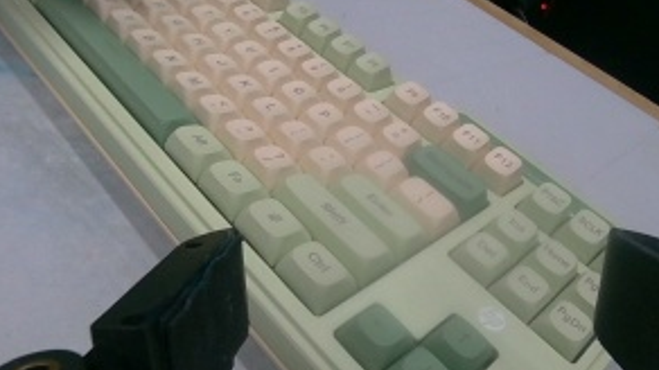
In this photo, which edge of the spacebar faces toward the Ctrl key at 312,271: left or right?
right
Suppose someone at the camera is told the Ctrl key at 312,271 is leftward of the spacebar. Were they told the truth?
no
